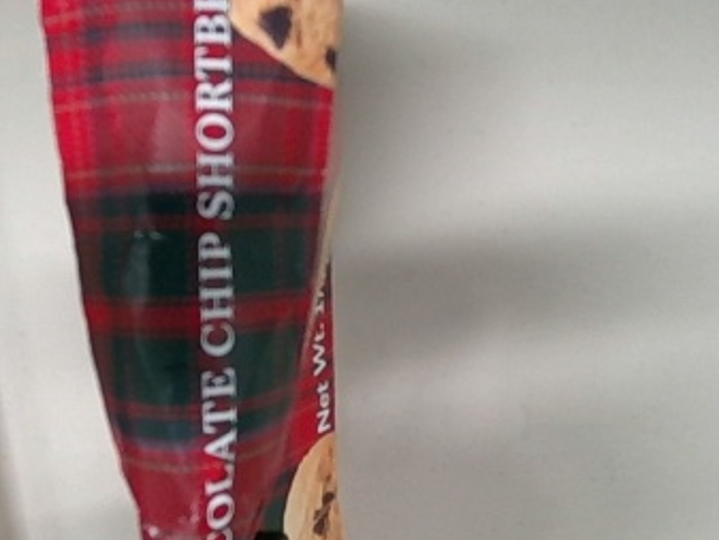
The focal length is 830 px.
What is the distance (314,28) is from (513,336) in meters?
0.131

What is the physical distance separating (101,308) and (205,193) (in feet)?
0.070

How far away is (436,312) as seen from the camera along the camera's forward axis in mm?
220

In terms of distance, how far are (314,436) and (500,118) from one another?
94 mm

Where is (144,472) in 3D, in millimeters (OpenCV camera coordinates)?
(-30, 28, 111)

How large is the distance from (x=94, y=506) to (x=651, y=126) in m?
0.178

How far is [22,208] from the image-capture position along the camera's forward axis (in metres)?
0.208

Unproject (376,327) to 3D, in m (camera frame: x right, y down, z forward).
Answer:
(0.004, 0.015, 0.219)

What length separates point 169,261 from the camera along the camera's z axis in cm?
10.6

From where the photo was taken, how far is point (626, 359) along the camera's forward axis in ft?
0.743

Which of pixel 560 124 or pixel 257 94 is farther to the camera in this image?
pixel 560 124

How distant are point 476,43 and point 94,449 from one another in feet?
0.478

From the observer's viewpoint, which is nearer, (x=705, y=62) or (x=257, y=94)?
(x=257, y=94)

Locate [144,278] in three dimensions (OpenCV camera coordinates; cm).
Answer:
(-2.8, 0.1, 10.7)

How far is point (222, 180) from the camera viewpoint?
107 millimetres

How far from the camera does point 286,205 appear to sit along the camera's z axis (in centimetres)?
11.2

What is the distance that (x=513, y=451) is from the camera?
0.225 m

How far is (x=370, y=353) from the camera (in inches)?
8.64

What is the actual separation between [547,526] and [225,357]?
149 millimetres

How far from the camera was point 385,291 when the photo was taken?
21.9 cm
